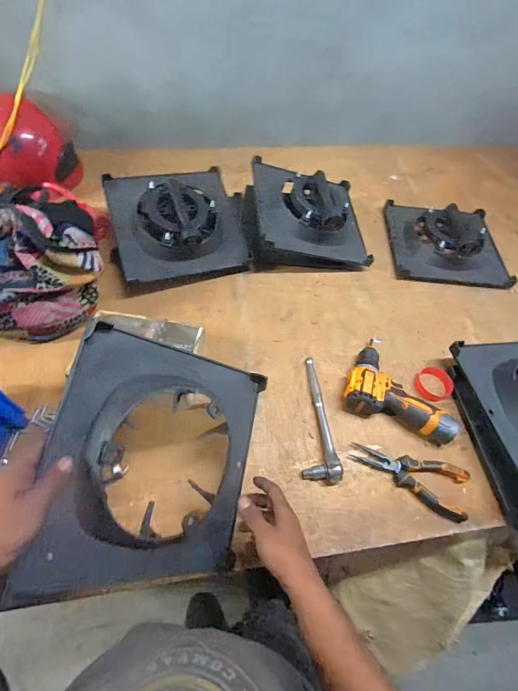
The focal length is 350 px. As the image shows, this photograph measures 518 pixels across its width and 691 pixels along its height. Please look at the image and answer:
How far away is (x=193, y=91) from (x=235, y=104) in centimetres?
14.0

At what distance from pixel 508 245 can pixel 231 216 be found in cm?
81.6

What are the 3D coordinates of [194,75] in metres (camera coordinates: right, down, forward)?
(-0.193, -0.820, 1.019)

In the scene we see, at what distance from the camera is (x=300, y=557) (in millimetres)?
427

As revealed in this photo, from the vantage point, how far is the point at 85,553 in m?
0.42

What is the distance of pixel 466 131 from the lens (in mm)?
1250

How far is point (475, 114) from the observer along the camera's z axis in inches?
47.55

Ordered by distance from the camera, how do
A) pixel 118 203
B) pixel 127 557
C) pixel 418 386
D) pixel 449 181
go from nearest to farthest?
1. pixel 127 557
2. pixel 418 386
3. pixel 118 203
4. pixel 449 181

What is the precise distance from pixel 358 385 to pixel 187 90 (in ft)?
3.38

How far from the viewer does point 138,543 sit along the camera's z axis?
45.6 cm

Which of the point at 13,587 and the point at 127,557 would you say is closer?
the point at 13,587

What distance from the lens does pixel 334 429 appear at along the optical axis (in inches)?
26.15

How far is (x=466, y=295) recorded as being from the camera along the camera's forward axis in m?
0.86

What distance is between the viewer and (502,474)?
0.61 m

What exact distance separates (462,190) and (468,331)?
584mm

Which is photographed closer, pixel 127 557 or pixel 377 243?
pixel 127 557

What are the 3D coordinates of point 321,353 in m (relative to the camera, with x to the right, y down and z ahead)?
(0.140, 0.015, 0.769)

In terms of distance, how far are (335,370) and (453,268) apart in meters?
0.43

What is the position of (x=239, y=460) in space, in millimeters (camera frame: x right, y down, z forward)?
(-31, 186, 576)

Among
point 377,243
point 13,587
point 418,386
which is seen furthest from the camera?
point 377,243

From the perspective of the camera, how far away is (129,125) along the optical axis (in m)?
1.07

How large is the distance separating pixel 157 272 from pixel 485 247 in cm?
82.5

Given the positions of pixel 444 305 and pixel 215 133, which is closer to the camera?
pixel 444 305
